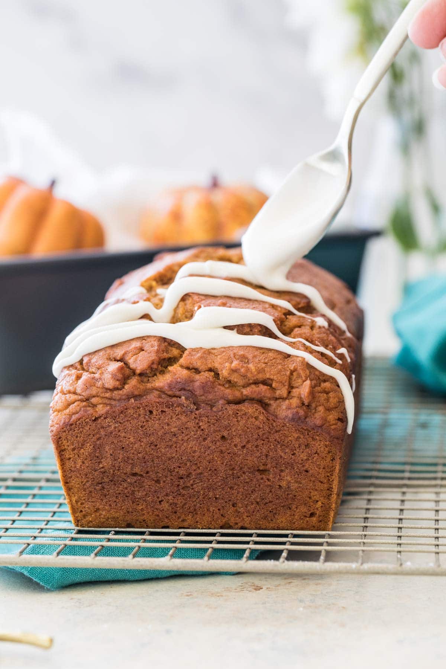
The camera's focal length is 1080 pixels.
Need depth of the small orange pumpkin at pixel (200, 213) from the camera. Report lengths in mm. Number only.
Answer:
631
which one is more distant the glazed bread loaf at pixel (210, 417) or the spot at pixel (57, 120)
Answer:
spot at pixel (57, 120)
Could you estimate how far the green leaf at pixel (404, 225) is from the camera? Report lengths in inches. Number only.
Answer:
29.4
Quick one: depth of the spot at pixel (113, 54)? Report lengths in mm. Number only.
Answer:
798
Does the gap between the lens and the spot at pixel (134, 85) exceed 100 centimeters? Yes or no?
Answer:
No.
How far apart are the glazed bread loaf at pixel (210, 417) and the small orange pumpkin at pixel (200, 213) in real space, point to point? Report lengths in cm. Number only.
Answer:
24.2
